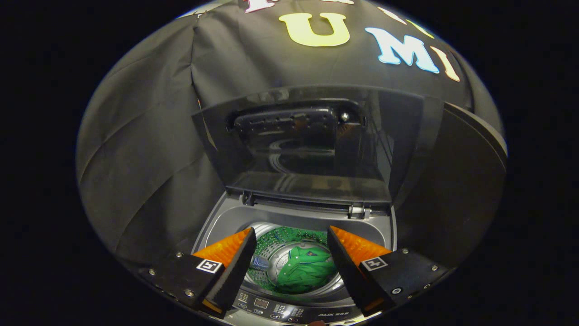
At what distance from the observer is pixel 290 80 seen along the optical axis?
0.526 meters

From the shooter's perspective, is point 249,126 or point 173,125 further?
point 173,125

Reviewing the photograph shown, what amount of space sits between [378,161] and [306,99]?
0.142 meters

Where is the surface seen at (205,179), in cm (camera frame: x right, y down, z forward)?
(-44.5, 6.3, 64.7)

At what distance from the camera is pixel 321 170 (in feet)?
0.769

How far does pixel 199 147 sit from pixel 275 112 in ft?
1.945

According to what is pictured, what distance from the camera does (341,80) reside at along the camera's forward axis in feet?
1.661

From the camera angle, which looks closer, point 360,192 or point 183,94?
point 360,192

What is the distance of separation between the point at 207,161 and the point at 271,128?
603mm

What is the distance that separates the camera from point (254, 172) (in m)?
0.275

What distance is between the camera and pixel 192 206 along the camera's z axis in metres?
0.594

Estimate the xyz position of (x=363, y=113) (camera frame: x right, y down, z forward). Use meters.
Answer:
(0.083, -0.077, 0.154)

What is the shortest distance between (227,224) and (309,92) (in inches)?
13.02

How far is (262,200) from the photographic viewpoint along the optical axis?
1.028 feet

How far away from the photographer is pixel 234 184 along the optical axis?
12.55 inches

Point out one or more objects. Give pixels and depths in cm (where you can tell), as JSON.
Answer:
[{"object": "steel drum", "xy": [276, 258]}, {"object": "green garment", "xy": [305, 269]}, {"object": "top-loading washing machine", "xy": [226, 217], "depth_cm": 29.5}]

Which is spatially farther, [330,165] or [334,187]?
[334,187]

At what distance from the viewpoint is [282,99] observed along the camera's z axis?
167mm
